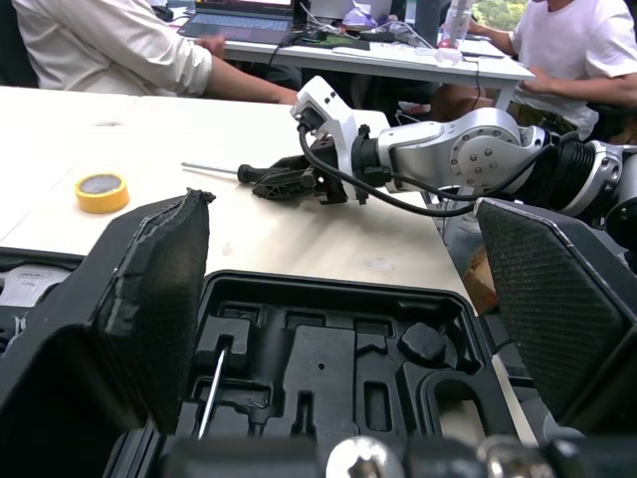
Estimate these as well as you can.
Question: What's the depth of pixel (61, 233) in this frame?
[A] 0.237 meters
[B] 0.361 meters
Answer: [B] 0.361 meters

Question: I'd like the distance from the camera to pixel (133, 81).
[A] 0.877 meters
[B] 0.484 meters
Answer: [A] 0.877 meters

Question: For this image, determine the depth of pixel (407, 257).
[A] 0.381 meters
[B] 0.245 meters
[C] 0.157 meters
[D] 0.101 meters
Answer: [A] 0.381 meters

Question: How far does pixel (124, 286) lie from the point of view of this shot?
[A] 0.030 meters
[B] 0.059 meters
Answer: [B] 0.059 meters

